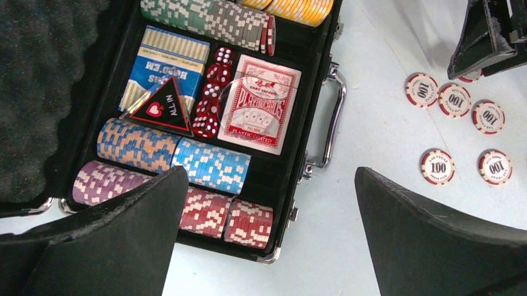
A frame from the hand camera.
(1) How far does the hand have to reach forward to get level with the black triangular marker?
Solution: Roughly 12.2 centimetres
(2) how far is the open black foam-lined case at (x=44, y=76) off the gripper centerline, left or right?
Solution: Left 18.4 centimetres
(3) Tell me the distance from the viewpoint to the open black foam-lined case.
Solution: Roughly 23.8 centimetres
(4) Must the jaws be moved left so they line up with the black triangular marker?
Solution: Yes
